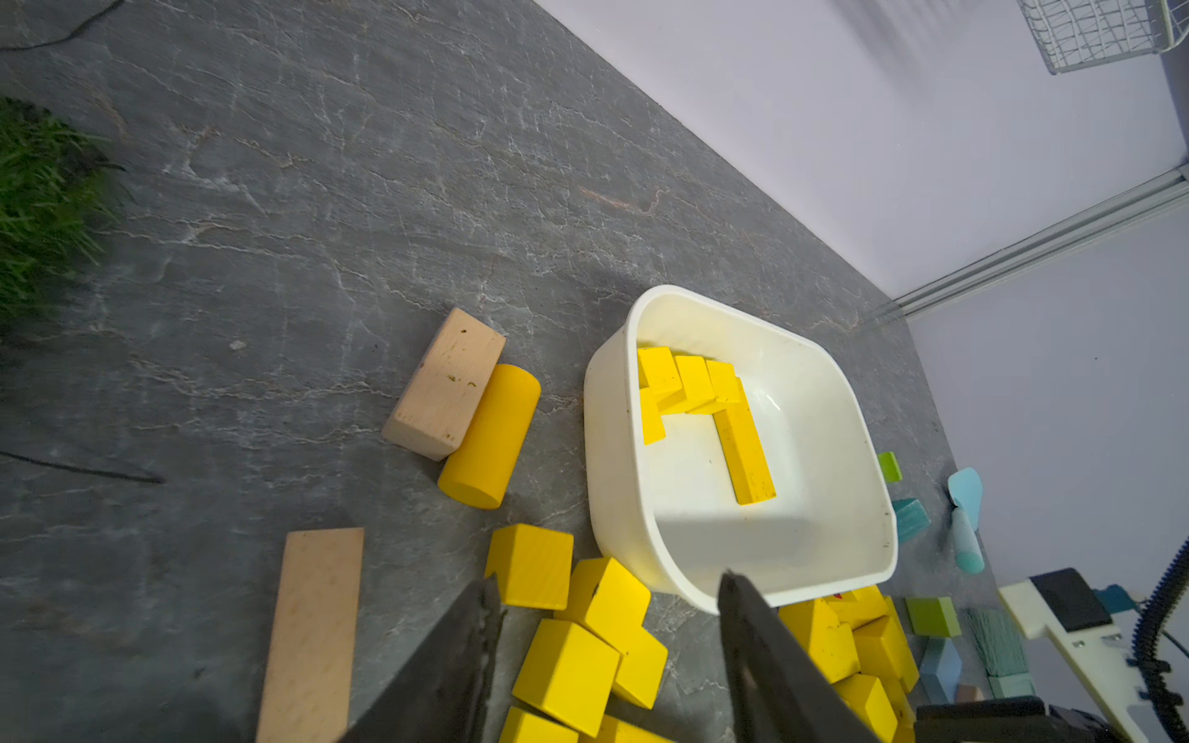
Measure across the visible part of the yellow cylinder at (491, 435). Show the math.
Real size ≈ 2.6 cm
Endpoints: (469, 426), (521, 447)
Size in the image = sqrt((521 - 469)^2 + (447 - 426)^2) = 56 px
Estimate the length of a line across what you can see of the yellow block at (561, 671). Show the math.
Real size ≈ 3.9 cm
Endpoints: (526, 657), (610, 691)
Size in the image = sqrt((610 - 526)^2 + (691 - 657)^2) = 91 px
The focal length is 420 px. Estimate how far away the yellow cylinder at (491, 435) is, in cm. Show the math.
Depth = focal length * real size / size in the image = 420 * 2.6 / 56 = 19.5 cm
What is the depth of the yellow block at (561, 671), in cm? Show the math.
Depth = focal length * real size / size in the image = 420 * 3.9 / 91 = 18.0 cm
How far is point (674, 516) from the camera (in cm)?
27.3
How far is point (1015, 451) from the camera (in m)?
0.621
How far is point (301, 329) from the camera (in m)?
0.186
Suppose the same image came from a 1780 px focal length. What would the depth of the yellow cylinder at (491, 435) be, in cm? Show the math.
Depth = focal length * real size / size in the image = 1780 * 2.6 / 56 = 82.6 cm
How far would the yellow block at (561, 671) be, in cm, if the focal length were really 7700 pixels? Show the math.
Depth = focal length * real size / size in the image = 7700 * 3.9 / 91 = 330.0 cm
